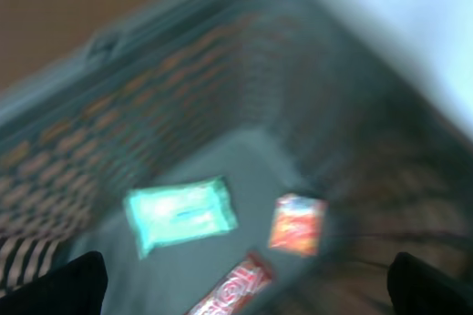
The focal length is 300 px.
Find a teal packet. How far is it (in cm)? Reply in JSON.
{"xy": [179, 216], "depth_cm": 41.6}
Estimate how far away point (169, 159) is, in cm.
40.1
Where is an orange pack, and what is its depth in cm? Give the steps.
Pixel: (297, 223)
Edges: (291, 252), (304, 195)
Size in pixels = sqrt((304 - 291)^2 + (252 - 195)^2) = 58 px
Physical size ≈ 8.0 cm
Distance = focal length * physical size / size in pixels = 300 * 8.0 / 58 = 41.4 cm
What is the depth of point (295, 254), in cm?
41.0
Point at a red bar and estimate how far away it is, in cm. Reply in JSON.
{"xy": [229, 293], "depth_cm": 39.2}
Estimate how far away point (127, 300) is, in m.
0.395
